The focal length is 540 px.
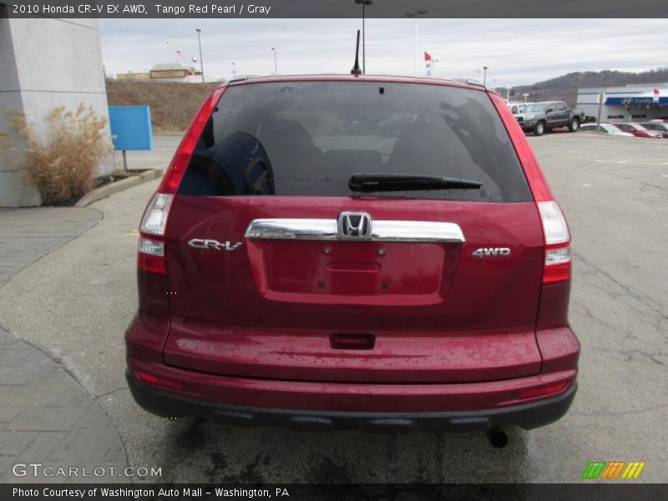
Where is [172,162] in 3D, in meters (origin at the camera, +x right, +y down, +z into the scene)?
(-0.71, -0.39, 2.39)

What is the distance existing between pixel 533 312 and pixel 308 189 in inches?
40.8

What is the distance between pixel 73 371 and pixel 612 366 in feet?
11.8

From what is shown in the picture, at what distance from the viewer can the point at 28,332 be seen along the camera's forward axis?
4141mm

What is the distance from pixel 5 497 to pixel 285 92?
2.22 meters

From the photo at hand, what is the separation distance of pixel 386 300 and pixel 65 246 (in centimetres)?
540

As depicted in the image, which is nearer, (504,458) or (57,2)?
(504,458)

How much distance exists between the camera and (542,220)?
7.24ft

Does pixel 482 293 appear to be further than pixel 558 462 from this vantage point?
No

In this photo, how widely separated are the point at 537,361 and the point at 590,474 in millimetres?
901

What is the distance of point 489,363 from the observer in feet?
6.97

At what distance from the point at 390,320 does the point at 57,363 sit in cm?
262

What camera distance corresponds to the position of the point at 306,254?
7.00ft

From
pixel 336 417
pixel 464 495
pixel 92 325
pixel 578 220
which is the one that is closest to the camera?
pixel 336 417

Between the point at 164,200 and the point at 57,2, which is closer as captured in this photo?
the point at 164,200

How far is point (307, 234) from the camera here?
2.09 metres

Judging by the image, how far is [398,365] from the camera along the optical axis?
212 cm

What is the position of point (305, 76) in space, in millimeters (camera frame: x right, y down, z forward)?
(-140, -846, 2645)

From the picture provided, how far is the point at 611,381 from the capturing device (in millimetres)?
3490

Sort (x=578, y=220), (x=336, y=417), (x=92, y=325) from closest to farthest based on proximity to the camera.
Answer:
(x=336, y=417) < (x=92, y=325) < (x=578, y=220)

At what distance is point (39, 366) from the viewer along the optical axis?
362cm

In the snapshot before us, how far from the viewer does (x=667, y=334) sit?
163 inches

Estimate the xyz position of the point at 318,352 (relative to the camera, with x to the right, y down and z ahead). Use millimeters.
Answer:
(-61, 404, 2150)
